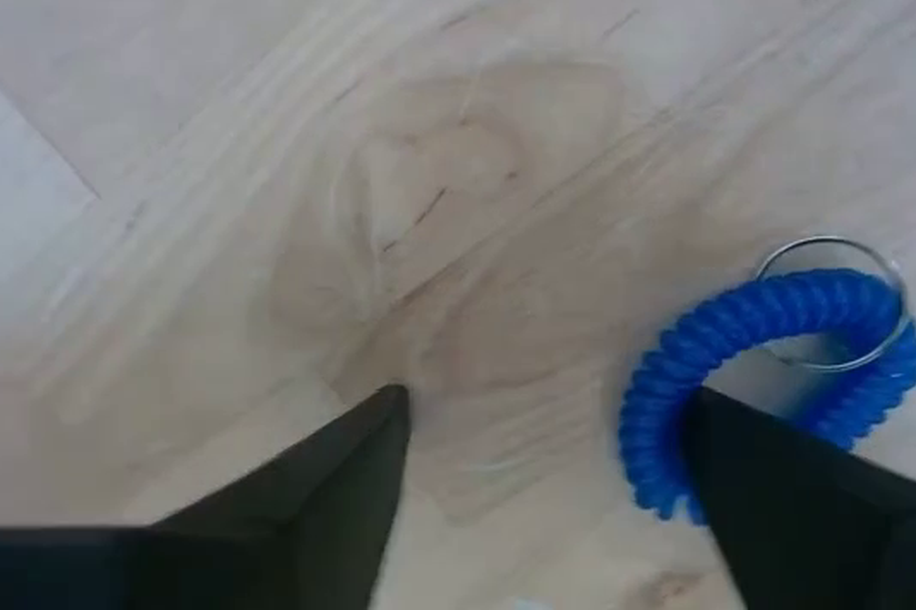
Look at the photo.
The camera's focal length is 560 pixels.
Question: In the wrist camera, up or down from the end effector centerline, how far is the blue spring keychain?
Answer: Up: 1.0 inches.

Question: Which side of the fingers is the blue spring keychain on, and how far over?
Answer: Right: 2.0 inches.

Question: Range to the blue spring keychain?
Answer: 3.6 inches.

